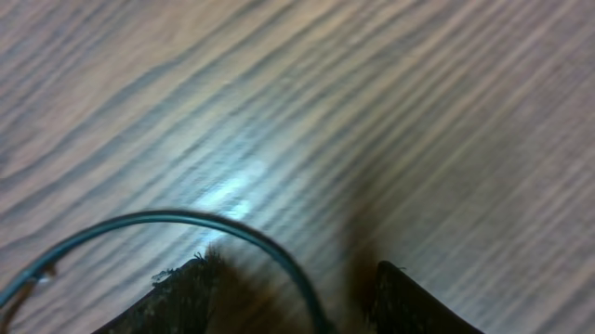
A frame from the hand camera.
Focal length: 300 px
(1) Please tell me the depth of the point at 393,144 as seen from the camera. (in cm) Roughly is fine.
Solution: That's 10 centimetres.
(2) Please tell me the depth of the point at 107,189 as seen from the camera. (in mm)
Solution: The camera is 104 millimetres from the point at 107,189.
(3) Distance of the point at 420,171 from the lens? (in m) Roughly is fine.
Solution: Close to 0.10 metres.
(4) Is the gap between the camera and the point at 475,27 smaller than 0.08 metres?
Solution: No.
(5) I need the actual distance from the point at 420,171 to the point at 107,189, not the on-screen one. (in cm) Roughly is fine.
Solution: Estimated: 11 centimetres.
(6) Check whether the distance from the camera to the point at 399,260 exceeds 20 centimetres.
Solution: No.
